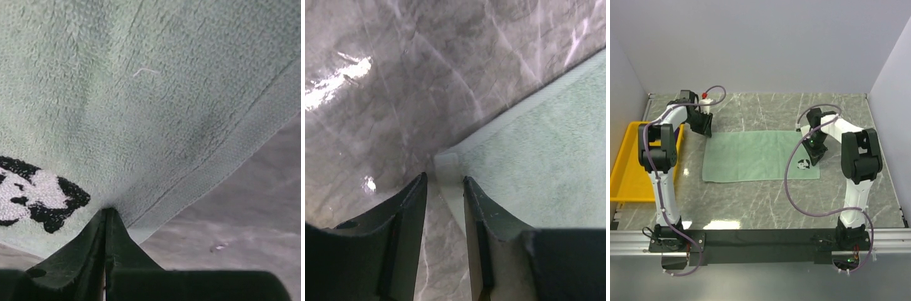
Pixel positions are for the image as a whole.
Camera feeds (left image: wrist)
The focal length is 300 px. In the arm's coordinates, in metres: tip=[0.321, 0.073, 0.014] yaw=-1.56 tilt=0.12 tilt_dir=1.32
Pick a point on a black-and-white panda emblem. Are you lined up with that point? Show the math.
Black-and-white panda emblem: pixel (19, 191)
Where the gripper would land: (107, 217)
Error right in the image ≈ -0.040 m
Error up in the image ≈ 0.018 m
Image right, in the arm's axes = (cos(yaw), sin(yaw)) = (cos(-1.56), sin(-1.56)) = (0.011, -1.000)
Image up, in the arm's axes = (-sin(yaw), cos(yaw)) = (1.000, 0.011)
Move = error right · image right + error up · image up = -0.040 · (0.011, -1.000) + 0.018 · (1.000, 0.011) = (0.018, 0.040) m
Goal = tip + move = (0.321, 0.073) + (0.018, 0.040) = (0.339, 0.113) m
Distance to move = √(0.018² + 0.040²) = 0.044 m
Lined up (within 0.02 m)? 0.044 ≥ 0.02, so no
